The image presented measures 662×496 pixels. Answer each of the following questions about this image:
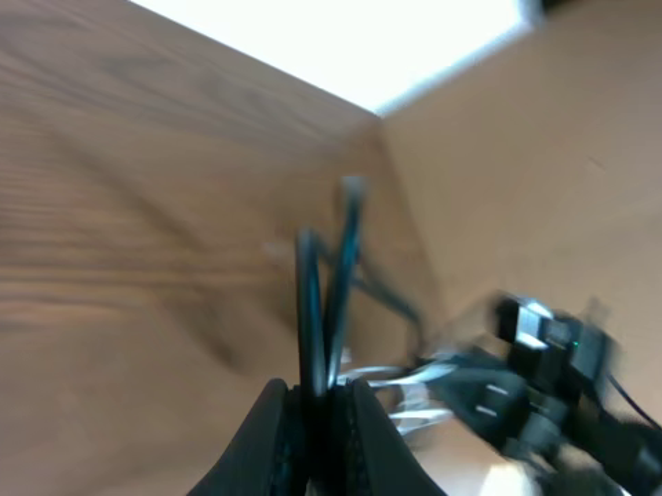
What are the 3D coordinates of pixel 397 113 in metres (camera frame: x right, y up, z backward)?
(0.151, 0.305, -1.017)

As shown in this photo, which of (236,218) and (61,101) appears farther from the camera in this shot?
(236,218)

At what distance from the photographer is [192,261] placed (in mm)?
444

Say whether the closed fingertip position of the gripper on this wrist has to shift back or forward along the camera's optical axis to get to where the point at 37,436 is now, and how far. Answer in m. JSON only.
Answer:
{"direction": "forward", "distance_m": 0.188}

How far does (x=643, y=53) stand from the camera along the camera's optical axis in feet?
2.49

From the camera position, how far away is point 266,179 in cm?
60.2

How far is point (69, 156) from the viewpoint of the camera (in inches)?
14.75

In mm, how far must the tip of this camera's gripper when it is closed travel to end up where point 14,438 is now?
278

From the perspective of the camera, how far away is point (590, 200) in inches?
32.81

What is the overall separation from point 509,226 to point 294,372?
1.974 feet

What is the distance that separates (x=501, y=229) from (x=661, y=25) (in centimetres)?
42.4

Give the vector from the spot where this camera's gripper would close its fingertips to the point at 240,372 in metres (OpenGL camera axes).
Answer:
(-0.087, -0.090, -0.347)

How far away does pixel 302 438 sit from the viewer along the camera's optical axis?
0.279ft

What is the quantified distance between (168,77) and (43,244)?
0.27m

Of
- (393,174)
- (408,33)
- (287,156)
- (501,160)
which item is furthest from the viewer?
(393,174)

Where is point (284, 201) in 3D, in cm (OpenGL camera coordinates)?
(-6.4, 6.4, -61.7)

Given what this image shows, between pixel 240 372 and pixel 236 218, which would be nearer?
pixel 240 372

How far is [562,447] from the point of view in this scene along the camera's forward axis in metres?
0.39

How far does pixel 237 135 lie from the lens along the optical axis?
23.01 inches

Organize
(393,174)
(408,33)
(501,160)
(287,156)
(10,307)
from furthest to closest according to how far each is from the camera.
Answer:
1. (393,174)
2. (501,160)
3. (408,33)
4. (287,156)
5. (10,307)

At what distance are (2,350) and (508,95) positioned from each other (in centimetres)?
90.5

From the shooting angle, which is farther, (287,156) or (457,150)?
(457,150)

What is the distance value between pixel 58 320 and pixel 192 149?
0.25 meters

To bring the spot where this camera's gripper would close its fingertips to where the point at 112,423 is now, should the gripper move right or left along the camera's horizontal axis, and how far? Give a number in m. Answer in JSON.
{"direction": "left", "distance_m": 0.158}

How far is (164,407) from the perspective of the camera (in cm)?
36.3

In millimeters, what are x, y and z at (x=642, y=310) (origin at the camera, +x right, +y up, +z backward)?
(557, -112, -805)

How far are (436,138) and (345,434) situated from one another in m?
0.97
